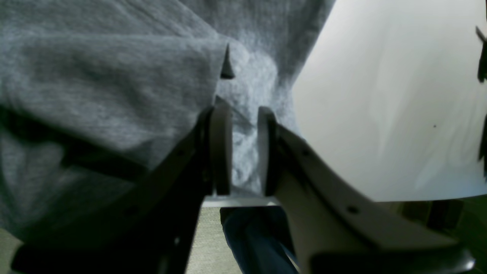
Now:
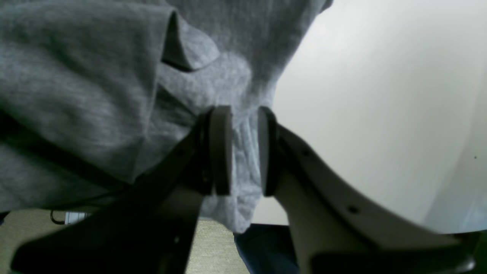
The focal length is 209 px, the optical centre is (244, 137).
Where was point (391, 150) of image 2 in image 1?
[346, 124]
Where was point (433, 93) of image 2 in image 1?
[383, 66]
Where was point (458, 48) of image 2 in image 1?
[406, 20]
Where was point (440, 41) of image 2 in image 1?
[387, 13]
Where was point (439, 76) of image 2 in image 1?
[389, 49]
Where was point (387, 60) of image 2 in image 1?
[335, 35]
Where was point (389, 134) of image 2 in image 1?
[343, 108]
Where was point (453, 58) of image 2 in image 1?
[401, 30]
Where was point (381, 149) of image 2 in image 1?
[336, 124]
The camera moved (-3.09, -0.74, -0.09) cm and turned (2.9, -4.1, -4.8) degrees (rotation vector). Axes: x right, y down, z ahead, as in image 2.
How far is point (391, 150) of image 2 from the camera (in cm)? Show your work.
In image 1: (346, 124)
Lens distortion: small
Without the rotation = (346, 124) rotated by (-2.9, 4.1, 4.8) degrees = (365, 144)
Disparity in x = 365 - 391 = -26 px
Pixels from centre = 365 - 244 = 121 px
Depth = (focal length · move right - pixels from centre · move ahead) / disparity = (209 · (-3.09) - 121 · (-0.09)) / (-26) = (-645.81 - (-10.89)) / (-26) = -634.92 / (-26) = 24.4 cm
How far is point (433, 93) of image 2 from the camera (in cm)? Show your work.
In image 1: (383, 66)
Lens distortion: small
Without the rotation = (383, 66) rotated by (-2.9, 4.1, 4.8) degrees = (409, 87)
Disparity in x = 409 - 433 = -24 px
Pixels from centre = 409 - 244 = 165 px
Depth = (focal length · move right - pixels from centre · move ahead) / disparity = (209 · (-3.09) - 165 · (-0.09)) / (-24) = (-645.81 - (-14.85)) / (-24) = -630.96 / (-24) = 26.3 cm
